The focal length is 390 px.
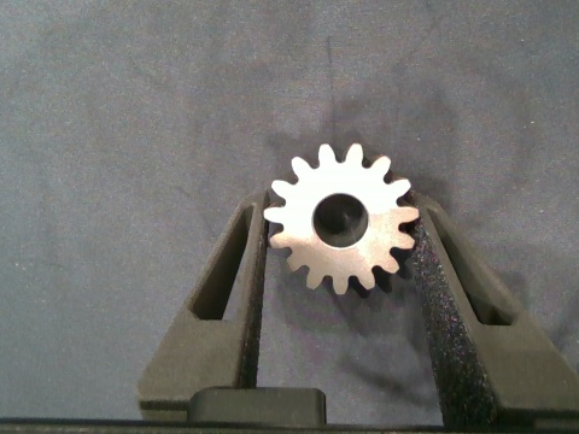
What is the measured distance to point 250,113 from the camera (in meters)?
0.128

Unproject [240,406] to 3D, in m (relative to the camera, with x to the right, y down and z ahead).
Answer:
(-0.008, 0.030, 0.061)

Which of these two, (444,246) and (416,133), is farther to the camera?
(416,133)

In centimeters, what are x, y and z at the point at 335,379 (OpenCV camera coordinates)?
(1.7, 5.9, 14.3)

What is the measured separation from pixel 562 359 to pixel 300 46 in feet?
0.349

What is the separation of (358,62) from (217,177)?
0.193 ft

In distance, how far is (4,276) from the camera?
0.150m

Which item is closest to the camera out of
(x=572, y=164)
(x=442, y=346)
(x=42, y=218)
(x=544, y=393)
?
(x=544, y=393)

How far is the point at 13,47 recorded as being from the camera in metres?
0.134

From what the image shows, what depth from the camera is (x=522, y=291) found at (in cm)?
12.9

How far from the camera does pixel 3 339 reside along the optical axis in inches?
6.10

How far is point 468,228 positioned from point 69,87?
0.465ft

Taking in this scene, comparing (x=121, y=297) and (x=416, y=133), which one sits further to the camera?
(x=121, y=297)

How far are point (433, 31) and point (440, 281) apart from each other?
0.077 metres

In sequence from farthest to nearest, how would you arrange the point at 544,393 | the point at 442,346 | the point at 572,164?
the point at 572,164 → the point at 442,346 → the point at 544,393

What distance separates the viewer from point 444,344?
0.088 m

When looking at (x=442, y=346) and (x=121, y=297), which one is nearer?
(x=442, y=346)

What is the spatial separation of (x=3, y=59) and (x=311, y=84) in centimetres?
10.5

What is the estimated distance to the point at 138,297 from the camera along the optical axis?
14.5 cm

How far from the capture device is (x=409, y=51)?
0.119 m

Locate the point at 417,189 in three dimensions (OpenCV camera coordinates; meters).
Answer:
(0.042, -0.009, 0.126)

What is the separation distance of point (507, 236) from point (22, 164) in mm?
169

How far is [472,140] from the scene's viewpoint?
0.122m
